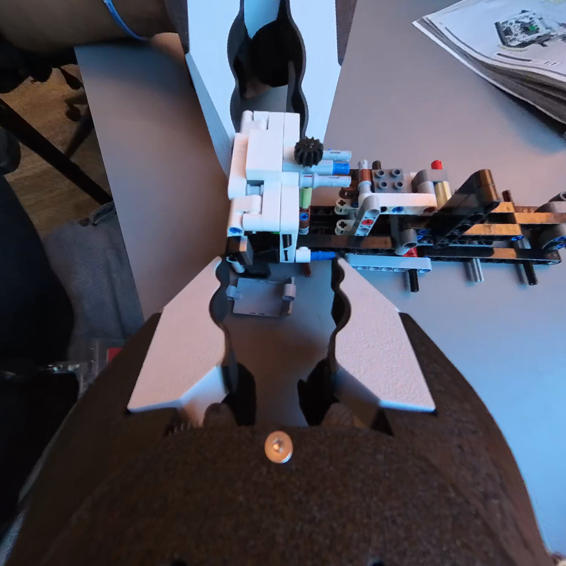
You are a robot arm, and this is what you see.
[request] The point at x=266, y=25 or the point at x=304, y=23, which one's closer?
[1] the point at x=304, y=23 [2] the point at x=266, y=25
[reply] 1
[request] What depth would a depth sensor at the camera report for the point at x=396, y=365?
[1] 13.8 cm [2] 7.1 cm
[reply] 2
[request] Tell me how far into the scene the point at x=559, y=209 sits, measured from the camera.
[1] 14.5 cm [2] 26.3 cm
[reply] 1
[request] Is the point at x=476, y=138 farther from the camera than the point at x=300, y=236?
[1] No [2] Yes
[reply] 2
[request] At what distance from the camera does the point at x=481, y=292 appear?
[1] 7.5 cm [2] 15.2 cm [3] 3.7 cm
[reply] 2
